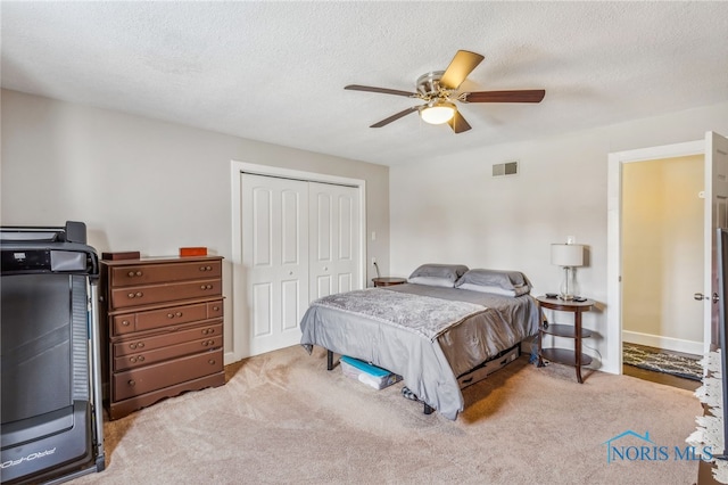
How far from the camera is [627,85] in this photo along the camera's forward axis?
2445 millimetres

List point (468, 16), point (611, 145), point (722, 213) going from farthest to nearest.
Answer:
point (611, 145) > point (722, 213) > point (468, 16)

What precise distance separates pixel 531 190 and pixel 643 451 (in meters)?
2.55

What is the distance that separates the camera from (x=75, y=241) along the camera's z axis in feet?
7.64

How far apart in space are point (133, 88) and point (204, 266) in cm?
143

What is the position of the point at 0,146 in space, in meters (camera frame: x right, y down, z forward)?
(-2.53, -0.67, 2.42)

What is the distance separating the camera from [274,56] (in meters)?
2.04

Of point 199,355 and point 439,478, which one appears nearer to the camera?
point 439,478

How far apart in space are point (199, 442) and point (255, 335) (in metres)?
1.64

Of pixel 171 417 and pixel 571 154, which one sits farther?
pixel 571 154

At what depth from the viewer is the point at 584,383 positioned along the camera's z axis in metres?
3.06

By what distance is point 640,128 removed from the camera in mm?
3148

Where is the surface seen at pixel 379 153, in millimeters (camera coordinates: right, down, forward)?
(197, -1143, 4449)

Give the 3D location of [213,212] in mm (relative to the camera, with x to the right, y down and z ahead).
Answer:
(-1521, -304, 3508)

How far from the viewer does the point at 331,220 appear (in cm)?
462

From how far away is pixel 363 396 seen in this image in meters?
2.84

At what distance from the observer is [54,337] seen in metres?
2.17

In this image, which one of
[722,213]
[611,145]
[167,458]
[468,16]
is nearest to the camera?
[468,16]

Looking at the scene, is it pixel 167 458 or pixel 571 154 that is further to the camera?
pixel 571 154

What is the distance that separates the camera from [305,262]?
4340 mm

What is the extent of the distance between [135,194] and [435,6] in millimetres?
2783

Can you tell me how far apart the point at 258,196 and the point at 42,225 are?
5.97ft

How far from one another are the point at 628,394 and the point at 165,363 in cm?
374
